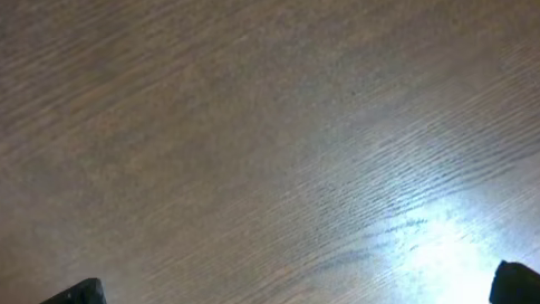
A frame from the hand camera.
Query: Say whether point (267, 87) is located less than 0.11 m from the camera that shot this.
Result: No
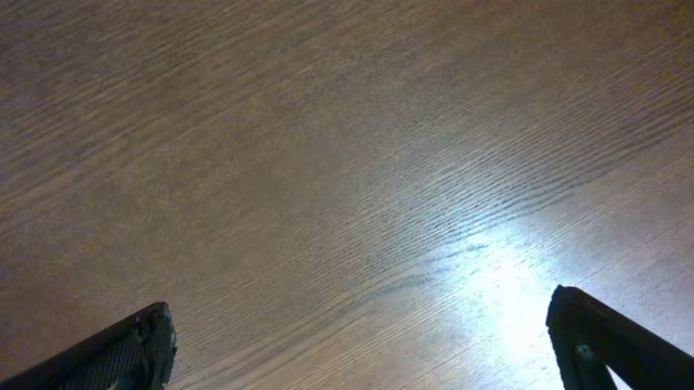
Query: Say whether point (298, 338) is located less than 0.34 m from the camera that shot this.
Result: Yes
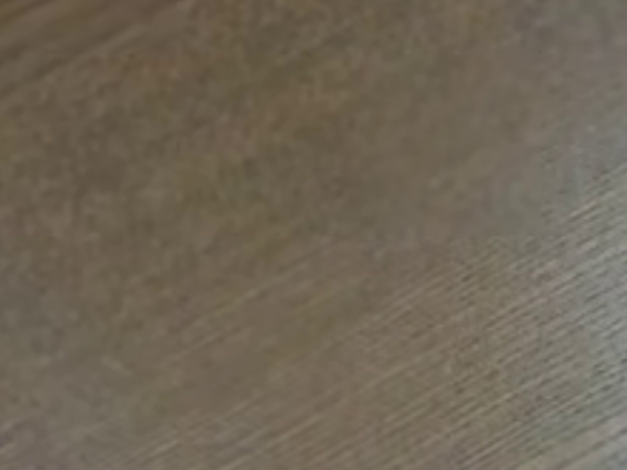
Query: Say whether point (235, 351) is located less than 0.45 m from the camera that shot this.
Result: Yes
